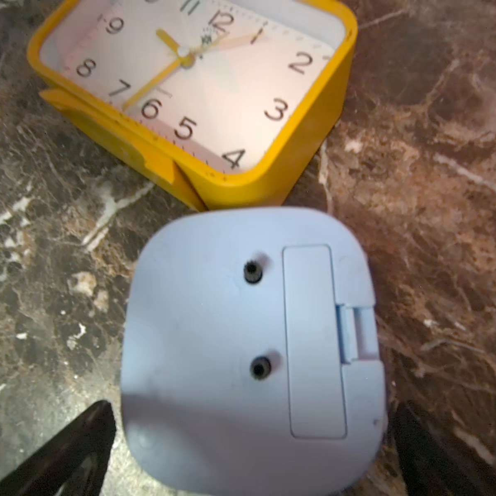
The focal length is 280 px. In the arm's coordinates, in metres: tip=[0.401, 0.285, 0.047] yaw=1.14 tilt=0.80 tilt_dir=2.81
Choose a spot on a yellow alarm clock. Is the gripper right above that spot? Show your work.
Yellow alarm clock: pixel (198, 85)
Going straight down, the gripper lands at: (253, 413)
Error right in the image ≈ -0.027 m
Error up in the image ≈ 0.135 m
Image right, in the arm's axes = (cos(yaw), sin(yaw)) = (cos(1.14), sin(1.14)) = (0.418, 0.909)
Image up, in the arm's axes = (-sin(yaw), cos(yaw)) = (-0.909, 0.418)
Move = error right × image right + error up × image up = -0.027 × (0.418, 0.909) + 0.135 × (-0.909, 0.418) = (-0.134, 0.032) m
New position = tip + move = (0.401, 0.285) + (-0.134, 0.032) = (0.267, 0.317) m
Length of the move = √((-0.134)² + 0.032²) = 0.138 m
Lined up (within 0.02 m)? 0.138 ≥ 0.02, so no
